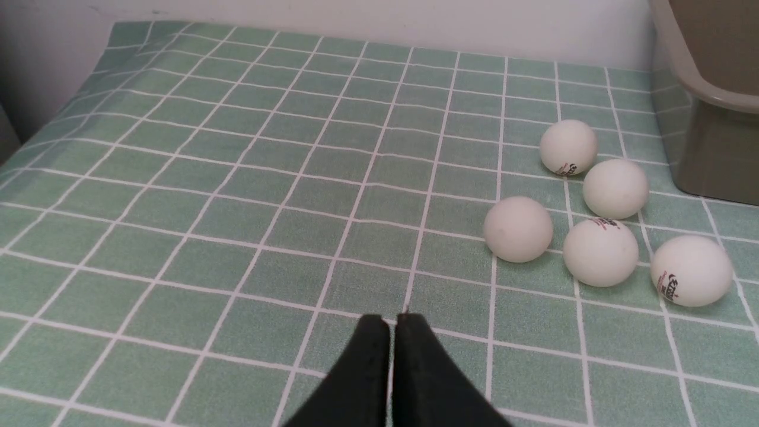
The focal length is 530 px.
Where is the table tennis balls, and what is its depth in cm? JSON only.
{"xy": [517, 229], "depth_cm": 30.9}
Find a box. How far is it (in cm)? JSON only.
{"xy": [705, 136], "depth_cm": 34.1}
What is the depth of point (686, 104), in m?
0.360
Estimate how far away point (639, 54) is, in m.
0.524
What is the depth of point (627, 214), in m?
0.351
